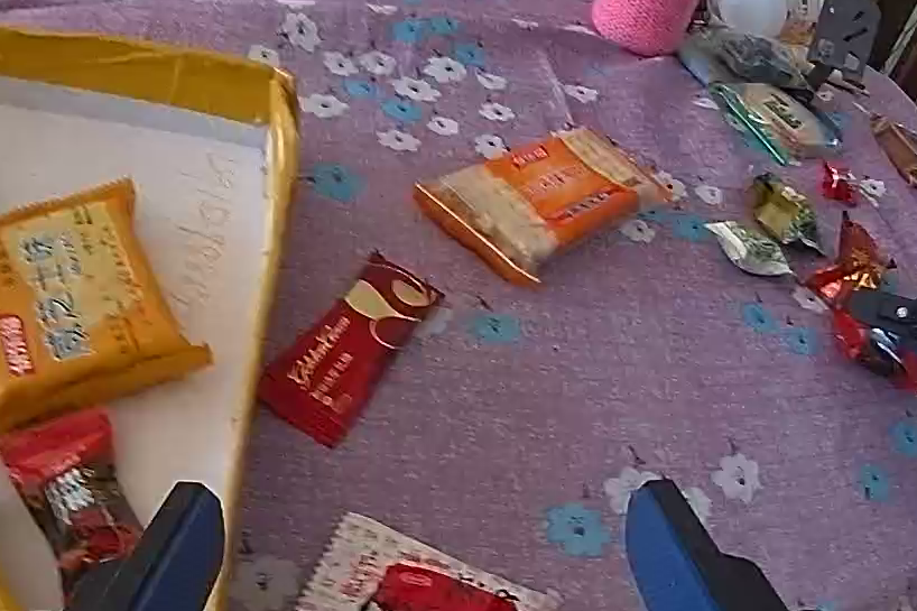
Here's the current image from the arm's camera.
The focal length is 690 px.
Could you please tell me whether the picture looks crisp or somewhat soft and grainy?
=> Somewhat soft and grainy.
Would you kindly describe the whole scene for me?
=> Several wrapped snacks and sweets are spread over a purple cloth patterned with white and blue flowers. On the left is a white-lined box with a yellow rim holding a couple of packets, and more small wrapped items and clutter sit towards the upper right. Two blue and black gripper fingers reach in from the bottom edge.
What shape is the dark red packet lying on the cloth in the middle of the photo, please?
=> Roughly rectangular and flat.
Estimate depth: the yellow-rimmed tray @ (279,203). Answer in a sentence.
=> The distance between the lens and the yellow-rimmed tray @ (279,203) is 239 mm.
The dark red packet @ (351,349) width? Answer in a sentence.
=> The dark red packet @ (351,349) measures 31 mm across.
